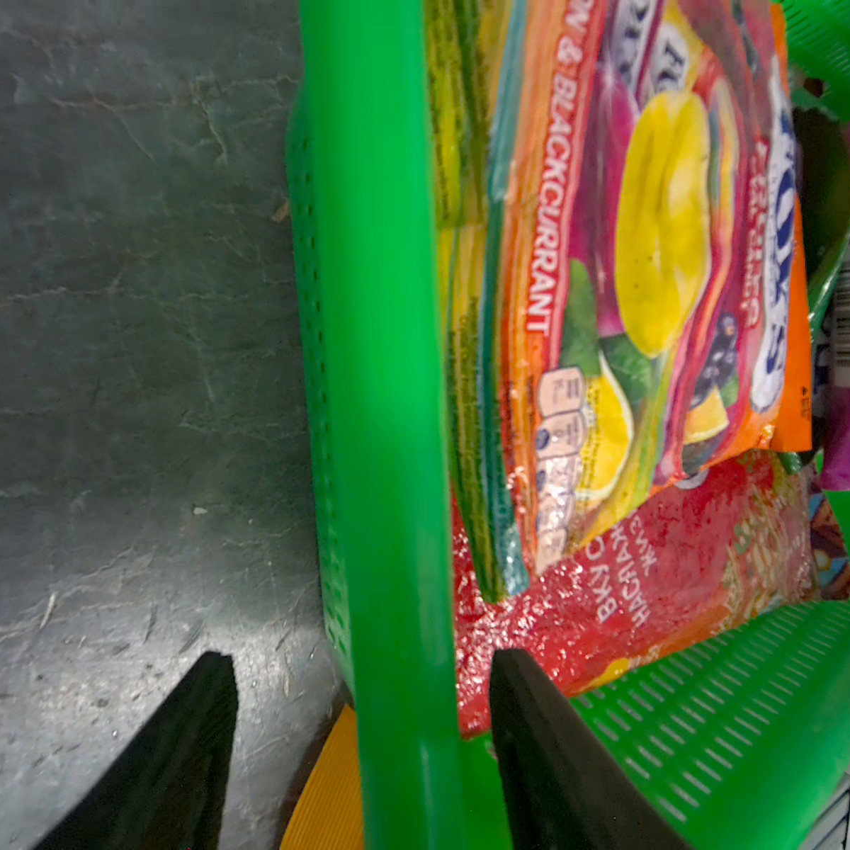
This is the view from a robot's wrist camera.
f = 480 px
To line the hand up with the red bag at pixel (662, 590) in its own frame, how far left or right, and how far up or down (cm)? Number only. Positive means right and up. (10.2, -3.2)
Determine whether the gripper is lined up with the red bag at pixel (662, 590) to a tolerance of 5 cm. No
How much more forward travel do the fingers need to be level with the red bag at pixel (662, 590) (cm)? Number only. 5.3
